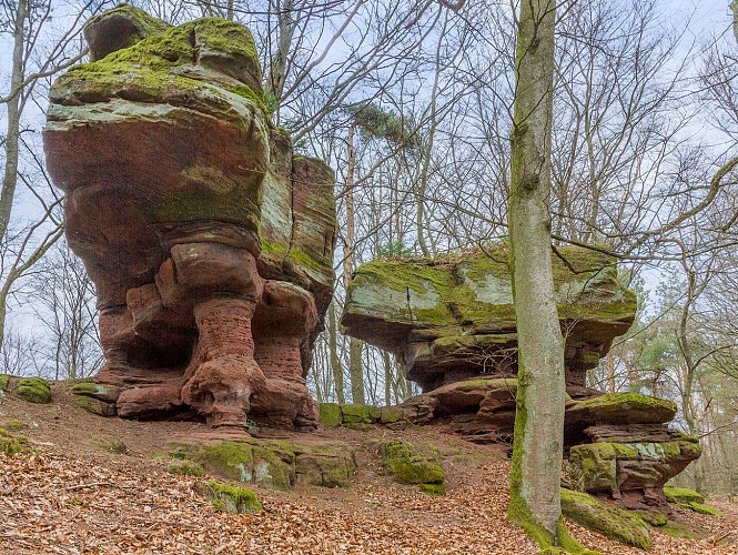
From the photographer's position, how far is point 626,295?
1389cm

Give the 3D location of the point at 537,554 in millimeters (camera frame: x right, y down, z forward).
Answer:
(1898, 3116, 6191)

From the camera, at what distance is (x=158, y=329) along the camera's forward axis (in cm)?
1077

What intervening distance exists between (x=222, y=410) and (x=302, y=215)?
479 centimetres

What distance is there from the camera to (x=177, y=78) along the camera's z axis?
8.57 m

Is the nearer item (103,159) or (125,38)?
(103,159)

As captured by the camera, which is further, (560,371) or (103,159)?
(103,159)

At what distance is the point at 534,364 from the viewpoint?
287 inches

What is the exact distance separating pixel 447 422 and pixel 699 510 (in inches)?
235

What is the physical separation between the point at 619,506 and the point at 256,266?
808 cm

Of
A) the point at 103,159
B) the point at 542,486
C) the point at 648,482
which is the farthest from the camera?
the point at 648,482

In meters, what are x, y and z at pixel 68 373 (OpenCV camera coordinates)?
(-13.43, 4.29, 24.58)

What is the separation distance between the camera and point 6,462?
16.6ft

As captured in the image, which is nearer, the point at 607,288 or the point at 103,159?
the point at 103,159

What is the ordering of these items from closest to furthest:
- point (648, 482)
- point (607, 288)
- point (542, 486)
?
1. point (542, 486)
2. point (648, 482)
3. point (607, 288)

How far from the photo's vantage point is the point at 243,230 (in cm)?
959

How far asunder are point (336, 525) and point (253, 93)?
23.4 feet

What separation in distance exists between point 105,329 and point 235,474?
5453 mm

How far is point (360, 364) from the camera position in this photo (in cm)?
1756

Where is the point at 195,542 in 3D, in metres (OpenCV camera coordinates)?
(-1.42, 2.17, 4.50)

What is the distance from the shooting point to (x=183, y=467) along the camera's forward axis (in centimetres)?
650

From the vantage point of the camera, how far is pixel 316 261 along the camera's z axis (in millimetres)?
12047

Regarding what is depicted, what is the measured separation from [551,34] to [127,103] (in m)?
6.39
